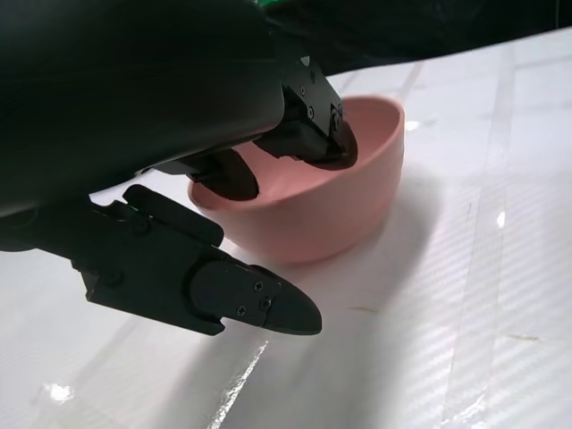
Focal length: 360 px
<question>I want the one farther from the camera, the spot at column 437, row 412 or the spot at column 107, row 253.
A: the spot at column 107, row 253
B: the spot at column 437, row 412</question>
<answer>B: the spot at column 437, row 412</answer>
<question>I want the one farther from the camera, the spot at column 321, row 107 or the spot at column 247, row 237.
A: the spot at column 321, row 107
B: the spot at column 247, row 237</question>
<answer>B: the spot at column 247, row 237</answer>
<question>I want the one farther from the camera, the spot at column 503, row 395 or the spot at column 367, row 256.
A: the spot at column 367, row 256
B: the spot at column 503, row 395</question>
<answer>A: the spot at column 367, row 256</answer>
<question>What depth does the camera see the spot at column 311, row 405 at?
A: 6.2 centimeters
B: 13.0 centimeters</question>
<answer>B: 13.0 centimeters</answer>
<question>What's the spatial distance between the spot at column 367, row 256 and the spot at column 107, row 253?
A: 13.3 centimeters
B: 23.2 centimeters</question>
<answer>A: 13.3 centimeters</answer>
<question>Calculate the distance from the spot at column 311, row 405 to the spot at column 321, row 107.
A: 87.7 centimeters
B: 21.8 centimeters
C: 43.7 centimeters
D: 10.9 centimeters</question>
<answer>D: 10.9 centimeters</answer>
